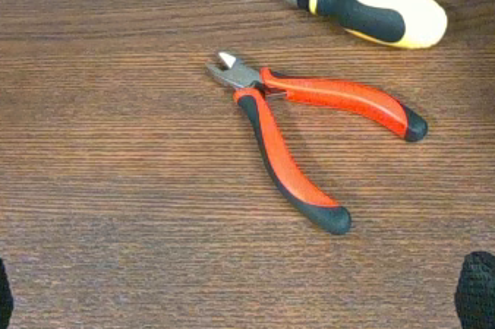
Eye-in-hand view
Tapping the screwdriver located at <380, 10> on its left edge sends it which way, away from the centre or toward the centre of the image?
away from the centre
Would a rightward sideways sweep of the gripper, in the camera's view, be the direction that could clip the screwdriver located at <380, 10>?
yes
